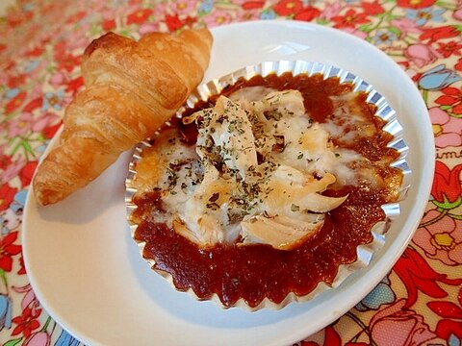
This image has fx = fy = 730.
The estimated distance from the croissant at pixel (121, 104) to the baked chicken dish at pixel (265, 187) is 7.6 centimeters.
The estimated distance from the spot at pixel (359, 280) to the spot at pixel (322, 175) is 4.2 centimeters.
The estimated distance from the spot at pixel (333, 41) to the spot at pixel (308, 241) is 11.9 centimeters.
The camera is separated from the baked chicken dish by 27.2 centimeters.
